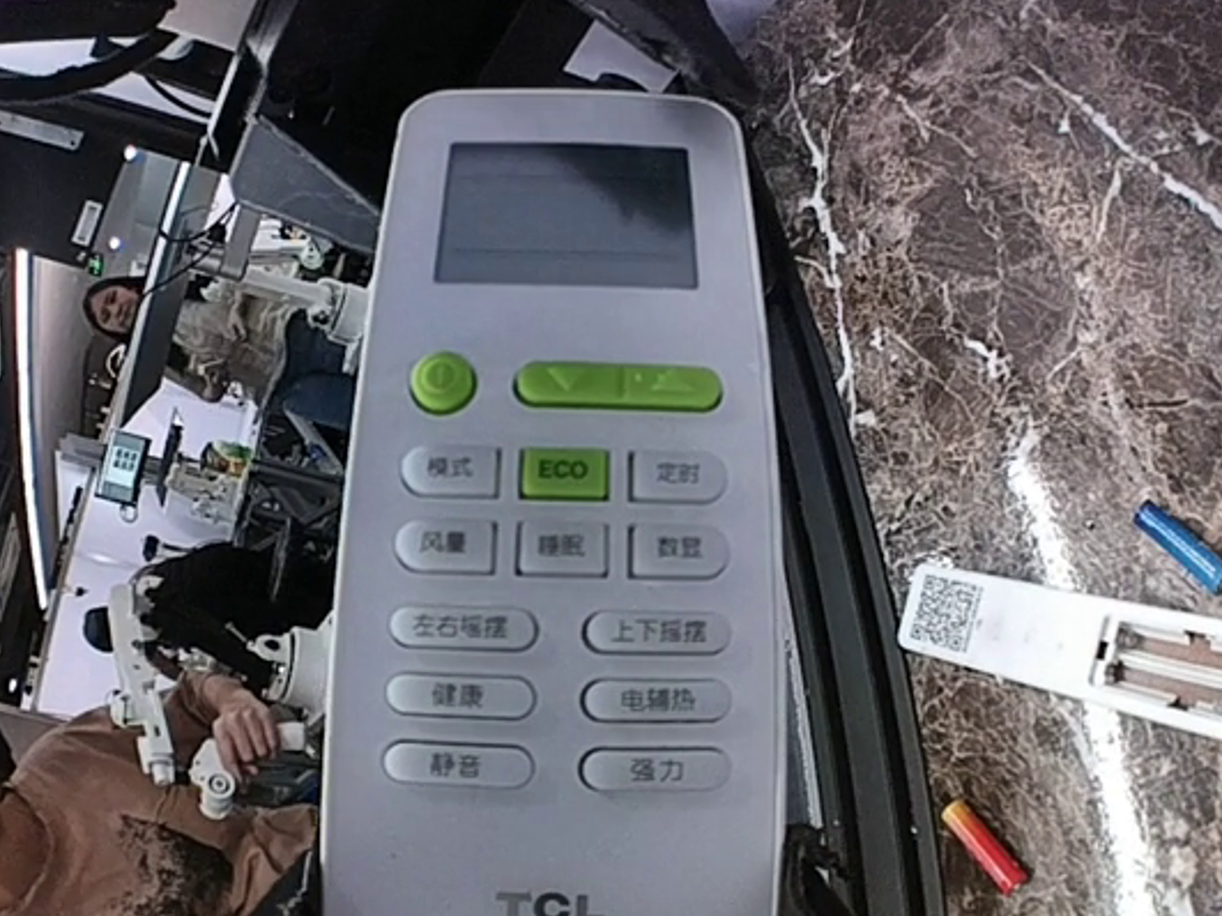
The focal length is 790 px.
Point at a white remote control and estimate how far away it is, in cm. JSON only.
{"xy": [553, 827], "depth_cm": 8.4}
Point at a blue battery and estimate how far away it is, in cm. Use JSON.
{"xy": [1207, 567], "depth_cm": 19.0}
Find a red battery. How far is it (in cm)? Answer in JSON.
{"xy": [963, 820], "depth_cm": 24.8}
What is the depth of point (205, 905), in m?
0.82
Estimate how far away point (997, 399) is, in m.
0.29
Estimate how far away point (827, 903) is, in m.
0.08
